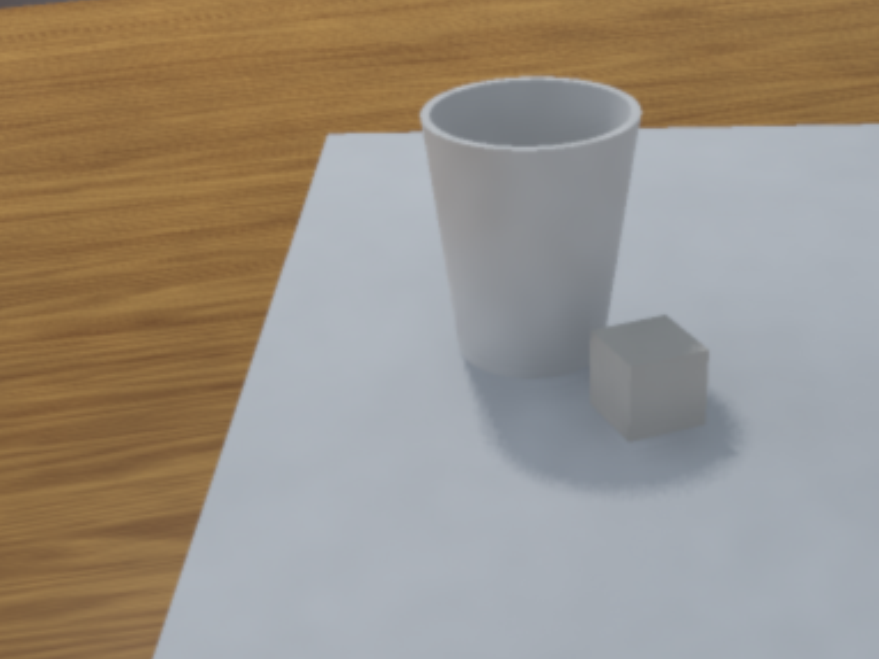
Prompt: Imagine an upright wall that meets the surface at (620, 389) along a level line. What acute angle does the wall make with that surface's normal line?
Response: Around 90 degrees.

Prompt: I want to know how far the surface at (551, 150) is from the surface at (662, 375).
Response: Around 7.8 cm.

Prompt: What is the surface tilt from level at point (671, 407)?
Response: Around 90 degrees.

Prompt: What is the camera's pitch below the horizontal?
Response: Around 27 degrees.

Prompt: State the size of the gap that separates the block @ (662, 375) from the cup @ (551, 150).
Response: Around 1.7 cm.

